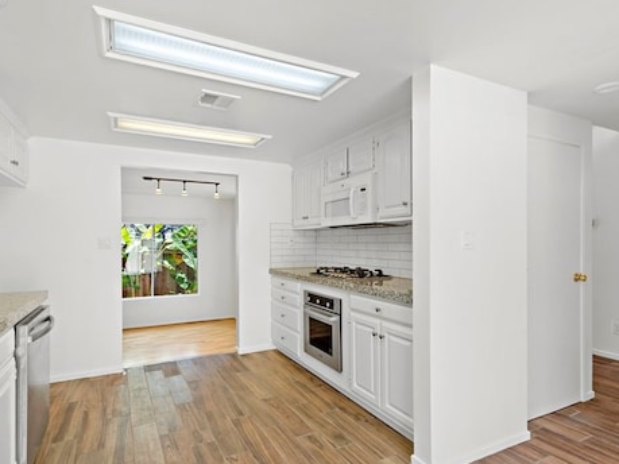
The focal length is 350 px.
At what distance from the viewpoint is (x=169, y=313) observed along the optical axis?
18.1 feet

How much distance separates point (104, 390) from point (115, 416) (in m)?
0.55

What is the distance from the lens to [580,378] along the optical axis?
2909 mm

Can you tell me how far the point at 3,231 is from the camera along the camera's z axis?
9.38 ft

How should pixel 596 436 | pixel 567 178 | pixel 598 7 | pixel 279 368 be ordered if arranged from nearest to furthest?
pixel 598 7
pixel 596 436
pixel 567 178
pixel 279 368

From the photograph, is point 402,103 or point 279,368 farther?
point 279,368

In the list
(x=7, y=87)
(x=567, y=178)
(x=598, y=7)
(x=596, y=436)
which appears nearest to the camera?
(x=598, y=7)

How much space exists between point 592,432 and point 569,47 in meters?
2.39

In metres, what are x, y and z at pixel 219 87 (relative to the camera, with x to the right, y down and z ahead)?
(-0.58, -0.90, 2.18)

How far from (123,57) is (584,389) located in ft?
13.1

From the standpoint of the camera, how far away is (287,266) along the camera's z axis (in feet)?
14.3

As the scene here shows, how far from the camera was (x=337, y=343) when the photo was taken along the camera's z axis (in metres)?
2.89

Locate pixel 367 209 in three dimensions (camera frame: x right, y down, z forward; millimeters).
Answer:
(475, -181, 3041)

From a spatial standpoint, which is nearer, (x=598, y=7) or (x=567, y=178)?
(x=598, y=7)

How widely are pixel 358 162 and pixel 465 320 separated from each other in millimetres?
1671

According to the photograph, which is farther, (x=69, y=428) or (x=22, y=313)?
(x=69, y=428)

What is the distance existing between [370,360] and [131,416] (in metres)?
1.82

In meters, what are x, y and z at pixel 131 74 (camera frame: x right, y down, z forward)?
(-1.04, -0.90, 1.96)

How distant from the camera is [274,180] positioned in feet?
14.0

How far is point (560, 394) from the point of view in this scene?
2.78 meters

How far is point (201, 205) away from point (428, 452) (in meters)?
4.95

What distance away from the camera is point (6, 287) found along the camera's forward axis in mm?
2836

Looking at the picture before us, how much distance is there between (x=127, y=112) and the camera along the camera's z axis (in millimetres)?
2504
